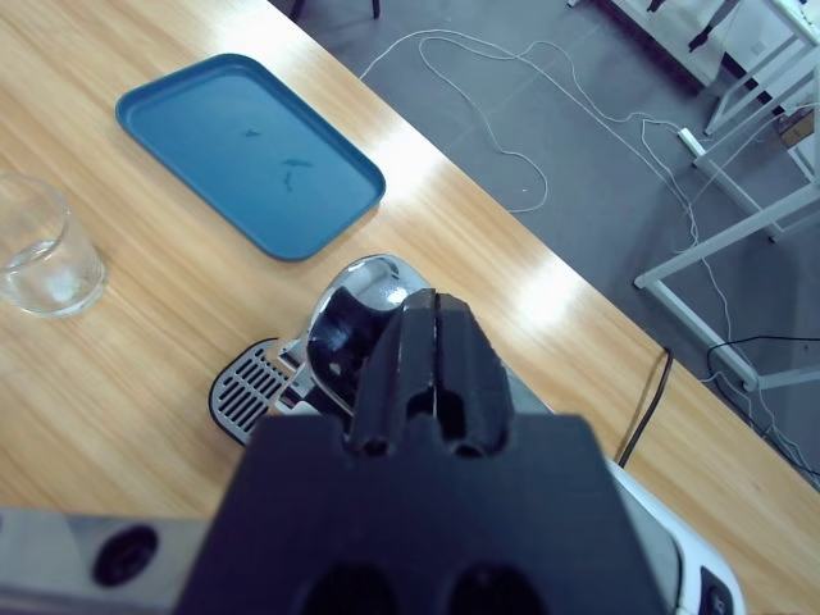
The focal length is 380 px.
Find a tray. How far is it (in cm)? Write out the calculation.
Position in the image: (218, 121)
Opposite edges: (168, 76), (343, 228)
Size in the image = √((343 − 168)² + (228 − 76)²) = 232 px
True size ≈ 23.6 cm
Depth = focal length × true size / size in the image = 380 × 23.6 / 232 = 38.7 cm
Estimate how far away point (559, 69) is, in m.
2.139
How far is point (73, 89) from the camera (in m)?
0.353
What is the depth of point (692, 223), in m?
2.061
